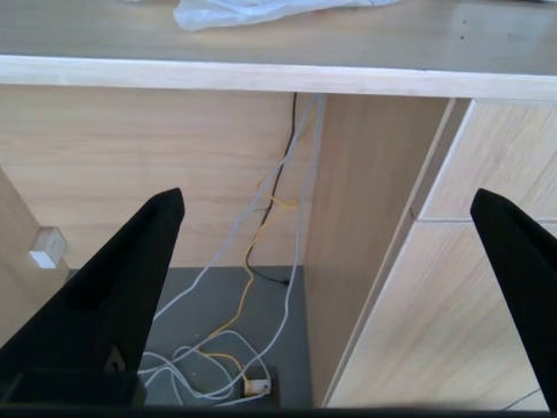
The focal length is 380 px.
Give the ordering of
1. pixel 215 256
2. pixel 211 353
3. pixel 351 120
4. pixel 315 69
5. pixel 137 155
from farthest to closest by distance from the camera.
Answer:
pixel 215 256
pixel 211 353
pixel 137 155
pixel 351 120
pixel 315 69

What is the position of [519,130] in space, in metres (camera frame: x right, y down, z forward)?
(0.184, -0.060, 0.283)

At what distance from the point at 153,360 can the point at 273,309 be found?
34.7cm

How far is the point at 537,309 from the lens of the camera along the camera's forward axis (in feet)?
0.300

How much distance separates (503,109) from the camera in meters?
0.268

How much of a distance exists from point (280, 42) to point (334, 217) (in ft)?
1.591

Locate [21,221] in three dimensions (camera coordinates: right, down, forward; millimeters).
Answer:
(-637, 32, 992)

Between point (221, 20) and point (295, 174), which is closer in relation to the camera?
point (221, 20)

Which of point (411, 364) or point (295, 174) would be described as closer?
point (411, 364)

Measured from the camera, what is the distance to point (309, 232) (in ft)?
3.441

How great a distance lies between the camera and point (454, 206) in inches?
14.11

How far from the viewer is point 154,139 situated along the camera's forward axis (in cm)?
87.2

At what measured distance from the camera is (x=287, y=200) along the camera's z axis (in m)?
0.996

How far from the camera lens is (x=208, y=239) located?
3.684 feet

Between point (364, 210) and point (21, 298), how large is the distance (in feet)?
3.055

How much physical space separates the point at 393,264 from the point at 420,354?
27.2 centimetres

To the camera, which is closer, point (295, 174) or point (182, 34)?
point (182, 34)

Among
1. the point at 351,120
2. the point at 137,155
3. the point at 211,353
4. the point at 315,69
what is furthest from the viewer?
the point at 211,353

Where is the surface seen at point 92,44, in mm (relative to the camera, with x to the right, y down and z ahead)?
(-117, -103, 252)

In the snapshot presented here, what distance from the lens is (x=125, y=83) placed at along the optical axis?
0.253 metres

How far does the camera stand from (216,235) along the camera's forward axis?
110.5 cm

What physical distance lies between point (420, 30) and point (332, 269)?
51.3cm

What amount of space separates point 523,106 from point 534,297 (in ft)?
0.744
